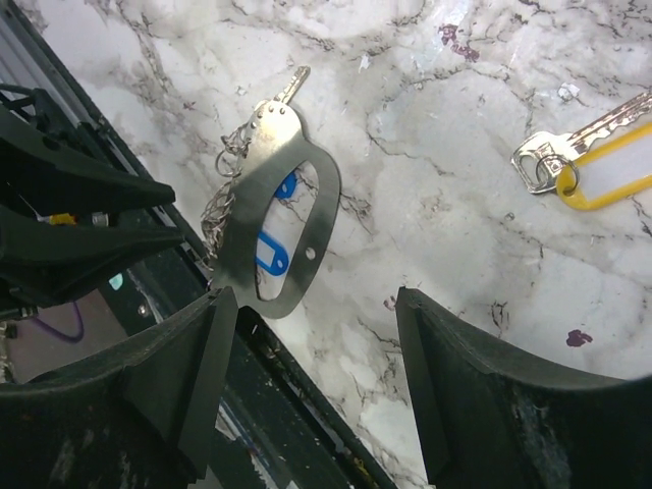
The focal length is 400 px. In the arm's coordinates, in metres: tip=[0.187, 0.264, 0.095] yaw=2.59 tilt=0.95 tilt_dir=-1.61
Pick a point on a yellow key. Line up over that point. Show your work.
Yellow key: pixel (612, 172)
Going straight down, the gripper lands at: (406, 271)
Offset right in the image ≈ 0.090 m
Offset up in the image ≈ 0.046 m
Image right, in the arm's axes = (cos(yaw), sin(yaw)) = (cos(2.59), sin(2.59)) = (-0.852, 0.524)
Image up, in the arm's axes = (-sin(yaw), cos(yaw)) = (-0.524, -0.852)
Move = offset right × image right + offset up × image up = 0.090 × (-0.852, 0.524) + 0.046 × (-0.524, -0.852) = (-0.101, 0.008) m
New position = tip + move = (0.187, 0.264) + (-0.101, 0.008) = (0.086, 0.272) m
Distance to move = √((-0.101)² + 0.008²) = 0.101 m
Lined up already (within 0.02 m)? 0.101 ≥ 0.02, so no
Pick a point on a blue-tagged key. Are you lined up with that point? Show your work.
Blue-tagged key: pixel (275, 265)
Going straight down, the gripper lands at: (406, 271)
Offset right in the image ≈ -0.095 m
Offset up in the image ≈ -0.002 m
Image right, in the arm's axes = (cos(yaw), sin(yaw)) = (cos(2.59), sin(2.59)) = (-0.852, 0.524)
Image up, in the arm's axes = (-sin(yaw), cos(yaw)) = (-0.524, -0.852)
Move = offset right × image right + offset up × image up = -0.095 × (-0.852, 0.524) + (-0.002) × (-0.524, -0.852) = (0.082, -0.048) m
New position = tip + move = (0.187, 0.264) + (0.082, -0.048) = (0.269, 0.216) m
Distance to move = √(0.082² + (-0.048)²) = 0.095 m
Lined up (within 0.02 m)? 0.095 ≥ 0.02, so no
